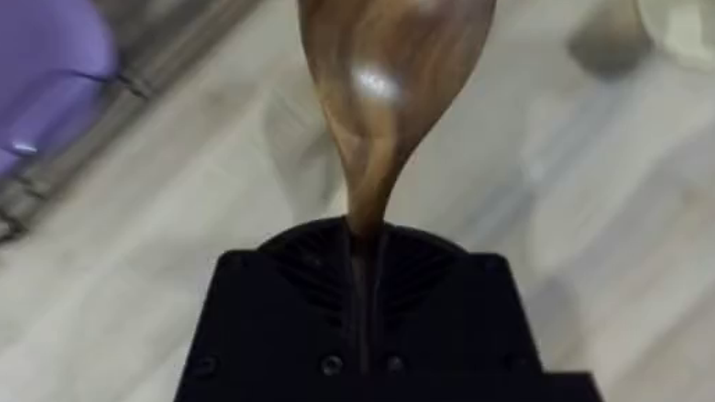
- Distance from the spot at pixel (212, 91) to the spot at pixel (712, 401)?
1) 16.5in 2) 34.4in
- 1
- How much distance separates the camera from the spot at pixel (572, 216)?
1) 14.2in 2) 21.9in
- 1
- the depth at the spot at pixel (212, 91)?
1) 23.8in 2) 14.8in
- 2
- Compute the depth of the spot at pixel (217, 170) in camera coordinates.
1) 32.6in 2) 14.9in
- 2
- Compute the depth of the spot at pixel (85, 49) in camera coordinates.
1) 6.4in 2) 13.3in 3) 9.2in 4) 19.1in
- 2
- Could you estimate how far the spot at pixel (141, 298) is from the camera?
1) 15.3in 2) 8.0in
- 1
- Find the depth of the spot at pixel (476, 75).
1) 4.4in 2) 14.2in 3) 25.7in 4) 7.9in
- 2
